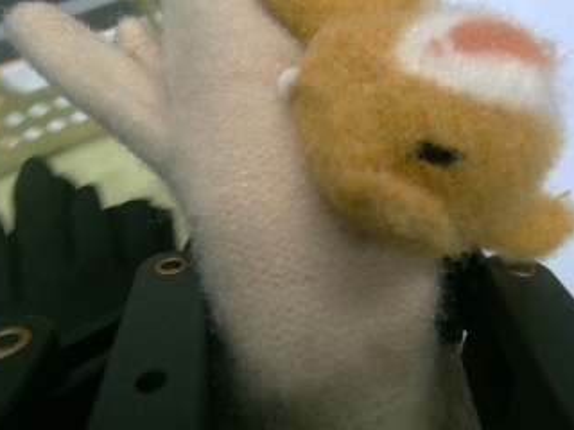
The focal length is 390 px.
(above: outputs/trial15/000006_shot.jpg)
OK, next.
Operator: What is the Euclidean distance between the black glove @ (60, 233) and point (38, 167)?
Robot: Around 4.7cm.
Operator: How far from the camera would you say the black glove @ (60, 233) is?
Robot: It's roughly 20.6cm from the lens.
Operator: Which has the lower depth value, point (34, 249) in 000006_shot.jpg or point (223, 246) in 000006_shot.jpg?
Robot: Should be point (223, 246) in 000006_shot.jpg.
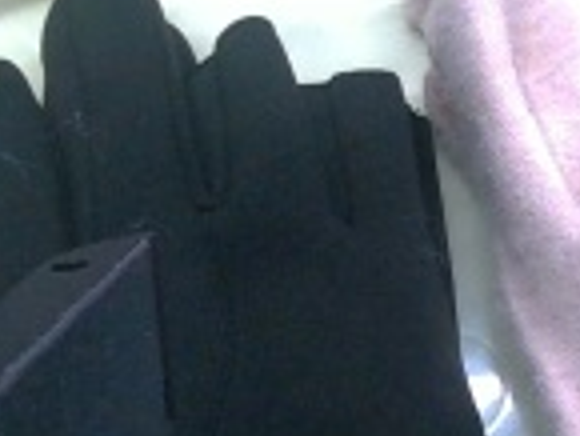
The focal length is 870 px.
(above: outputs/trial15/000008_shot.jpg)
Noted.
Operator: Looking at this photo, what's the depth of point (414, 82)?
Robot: I'd estimate 21.3cm.
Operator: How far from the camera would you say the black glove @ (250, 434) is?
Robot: About 15.4cm from the camera.
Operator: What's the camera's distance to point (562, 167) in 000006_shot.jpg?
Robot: That's 22.7cm.
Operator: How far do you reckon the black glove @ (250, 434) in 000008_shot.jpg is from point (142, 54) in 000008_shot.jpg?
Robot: I'd say 9.1cm.
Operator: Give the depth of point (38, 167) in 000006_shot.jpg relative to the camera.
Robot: The depth is 22.5cm.
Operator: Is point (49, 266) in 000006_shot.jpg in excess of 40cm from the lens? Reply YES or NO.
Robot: NO
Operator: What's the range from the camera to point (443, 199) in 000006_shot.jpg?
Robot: I'd estimate 5.9cm.
